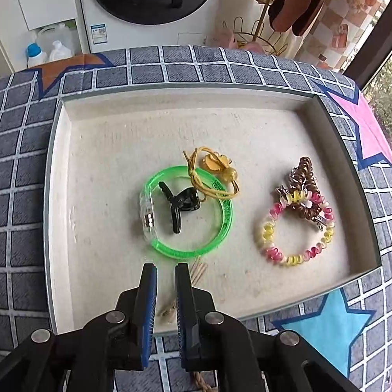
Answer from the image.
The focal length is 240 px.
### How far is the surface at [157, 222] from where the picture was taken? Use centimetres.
That's 19.7 centimetres.

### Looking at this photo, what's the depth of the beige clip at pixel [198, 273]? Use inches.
Depth: 7.4 inches.

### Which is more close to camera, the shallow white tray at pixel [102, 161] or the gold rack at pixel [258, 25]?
The shallow white tray is in front.

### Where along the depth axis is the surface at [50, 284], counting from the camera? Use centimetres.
Close to 13.7 centimetres.

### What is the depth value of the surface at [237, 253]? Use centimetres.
It's 19.9 centimetres away.

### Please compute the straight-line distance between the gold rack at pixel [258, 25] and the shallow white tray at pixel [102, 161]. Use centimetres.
They're about 113.4 centimetres apart.

